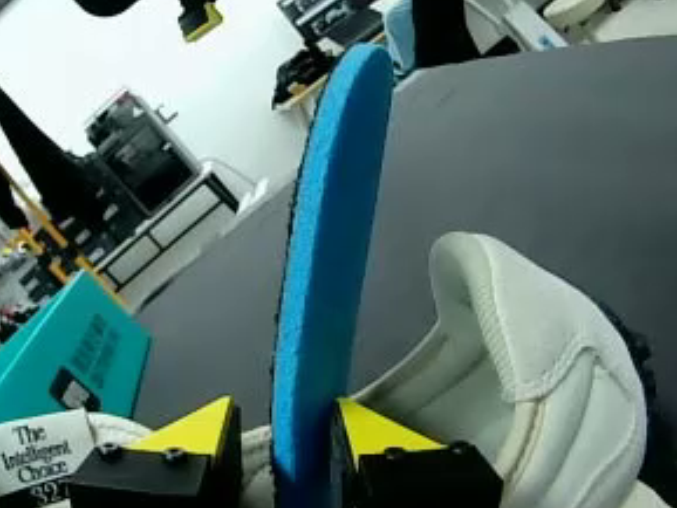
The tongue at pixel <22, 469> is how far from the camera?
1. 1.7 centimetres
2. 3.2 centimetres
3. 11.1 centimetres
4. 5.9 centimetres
3

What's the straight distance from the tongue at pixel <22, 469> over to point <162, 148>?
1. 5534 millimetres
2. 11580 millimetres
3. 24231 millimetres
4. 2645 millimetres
4

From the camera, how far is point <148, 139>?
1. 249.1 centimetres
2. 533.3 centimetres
1

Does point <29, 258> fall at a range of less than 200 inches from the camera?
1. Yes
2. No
1

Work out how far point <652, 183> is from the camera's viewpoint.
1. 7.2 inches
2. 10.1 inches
2

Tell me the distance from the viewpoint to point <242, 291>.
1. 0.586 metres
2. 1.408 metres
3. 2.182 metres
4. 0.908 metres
1

